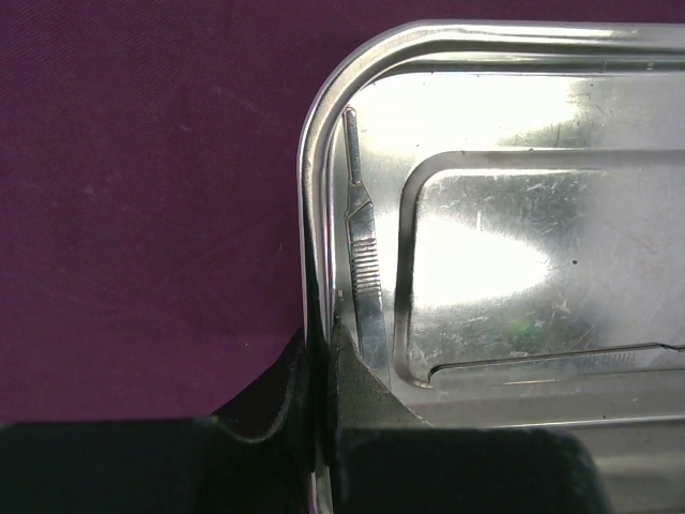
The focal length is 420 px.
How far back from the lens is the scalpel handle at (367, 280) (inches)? approximately 6.0 inches
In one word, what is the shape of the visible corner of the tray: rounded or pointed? Rounded
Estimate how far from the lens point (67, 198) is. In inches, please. approximately 5.1 inches
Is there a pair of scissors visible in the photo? No, there is no pair of scissors visible in the photo.
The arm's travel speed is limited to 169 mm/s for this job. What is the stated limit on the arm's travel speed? The arm's travel speed is limited to 169 mm/s.
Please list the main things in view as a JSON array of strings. ["metal tray", "scalpel handle", "thin metal tool with a hooked tip", "purple cloth", "dark gripper fingers"]
